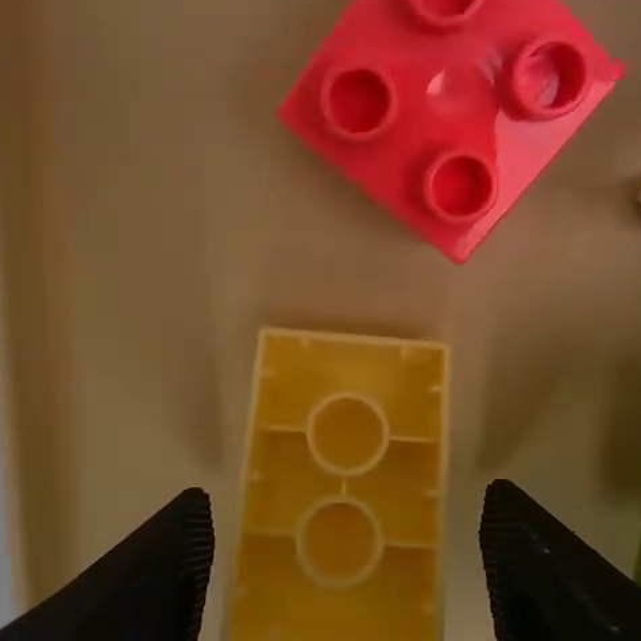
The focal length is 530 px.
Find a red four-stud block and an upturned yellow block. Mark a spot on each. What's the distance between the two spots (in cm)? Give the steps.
Red four-stud block: at (450, 109), depth ≈ 6.9 cm
Upturned yellow block: at (347, 501), depth ≈ 8.5 cm
Gap in the image plane ≈ 5.8 cm
Depth gap = 8.5 − 6.9 = 1.6 cm
Total distance = √(gap in the image plane² + depth gap²) = √(5.8² + 1.6²) = 6.0 cm
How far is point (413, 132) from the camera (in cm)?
7.0
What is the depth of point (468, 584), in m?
0.12
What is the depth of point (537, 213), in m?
0.09
